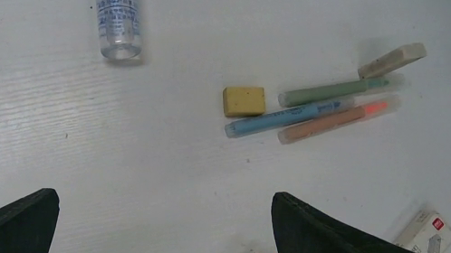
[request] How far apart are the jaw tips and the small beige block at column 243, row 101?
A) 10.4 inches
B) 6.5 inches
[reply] B) 6.5 inches
